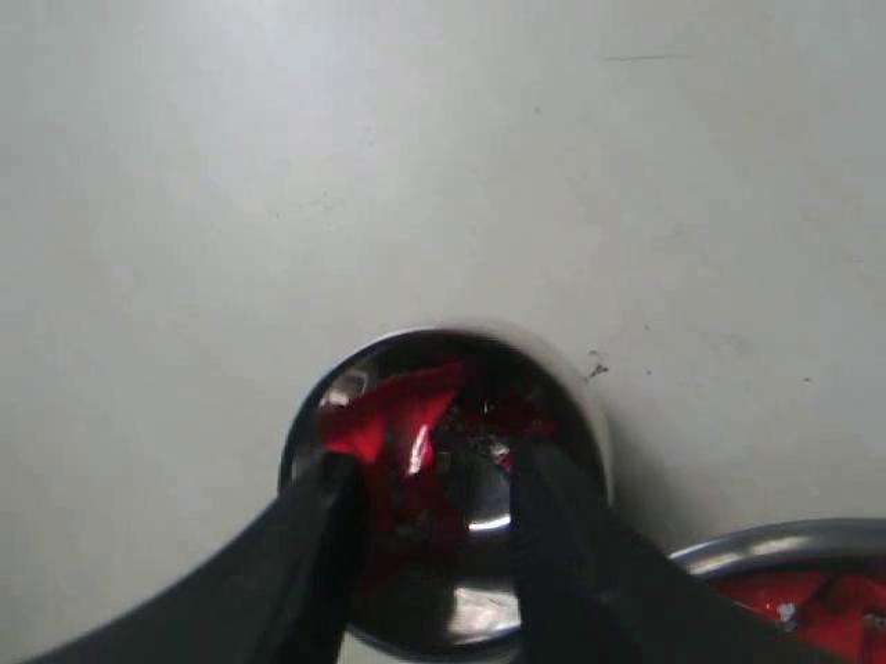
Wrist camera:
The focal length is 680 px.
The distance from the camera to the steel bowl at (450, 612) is 5 inches.
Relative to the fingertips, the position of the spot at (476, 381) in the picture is higher.
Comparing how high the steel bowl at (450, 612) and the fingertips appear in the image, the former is lower.
